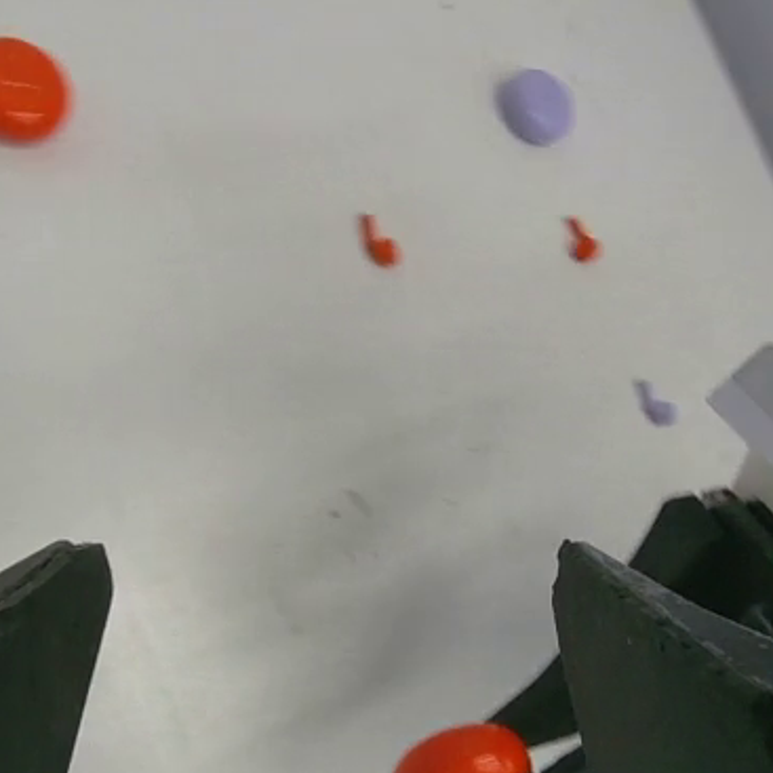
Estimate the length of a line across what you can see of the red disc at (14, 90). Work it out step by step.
Real span ≈ 4.7 cm
Opposite edges: (14, 38), (14, 140)
Apparent span = 140 − 38 = 102 px
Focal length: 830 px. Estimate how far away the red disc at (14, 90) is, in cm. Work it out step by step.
Distance = focal length × real span / apparent span = 830 × 4.7 / 102 = 38.2 cm
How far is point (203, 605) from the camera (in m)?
0.37
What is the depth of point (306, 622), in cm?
39.0
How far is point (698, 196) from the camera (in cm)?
61.7
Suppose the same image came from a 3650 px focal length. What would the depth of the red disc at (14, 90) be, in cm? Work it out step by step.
Distance = focal length × real span / apparent span = 3650 × 4.7 / 102 = 168.2 cm
